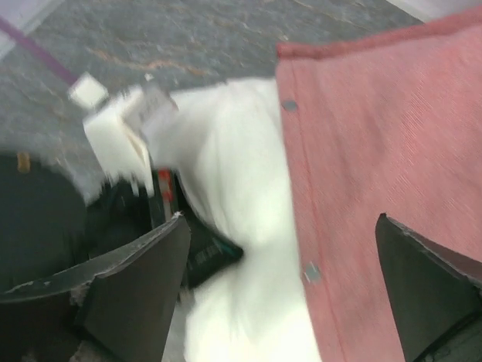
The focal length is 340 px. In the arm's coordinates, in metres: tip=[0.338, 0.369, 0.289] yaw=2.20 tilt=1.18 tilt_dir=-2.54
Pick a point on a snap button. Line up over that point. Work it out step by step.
Snap button: pixel (310, 271)
Going straight down, the gripper lands at: (275, 250)
Gap right in the image ≈ 0.026 m
Gap up in the image ≈ -0.015 m
Image right, in the arm's axes = (cos(yaw), sin(yaw)) = (cos(2.20), sin(2.20)) = (-0.589, 0.808)
Image up, in the arm's axes = (-sin(yaw), cos(yaw)) = (-0.808, -0.589)
Move = gap right × image right + gap up × image up = 0.026 × (-0.589, 0.808) + (-0.015) × (-0.808, -0.589) = (-0.003, 0.030) m
Goal = tip + move = (0.338, 0.369) + (-0.003, 0.030) = (0.335, 0.399) m
Length of the move = √((-0.003)² + 0.030²) = 0.030 m
Already lined up (within 0.02 m)? 0.030 ≥ 0.02, so no
